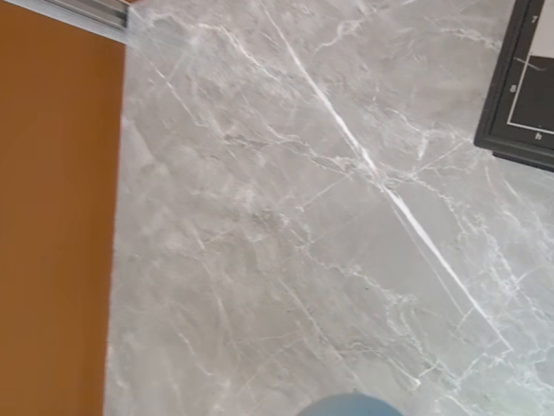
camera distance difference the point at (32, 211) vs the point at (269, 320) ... 210 mm
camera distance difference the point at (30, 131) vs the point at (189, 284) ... 124 mm
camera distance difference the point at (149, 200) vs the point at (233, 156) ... 105 mm
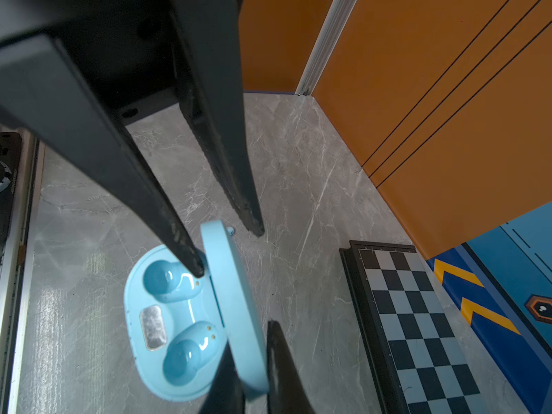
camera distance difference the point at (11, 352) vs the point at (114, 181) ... 183 mm
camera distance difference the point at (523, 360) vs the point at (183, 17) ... 410 mm
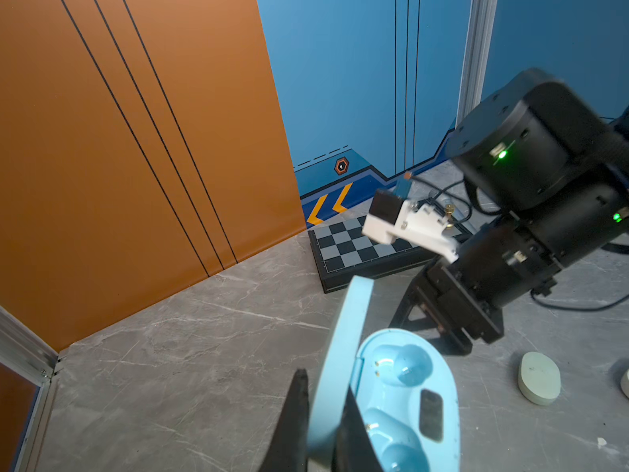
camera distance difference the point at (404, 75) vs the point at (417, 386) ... 583 mm
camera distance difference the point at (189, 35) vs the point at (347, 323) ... 364 mm
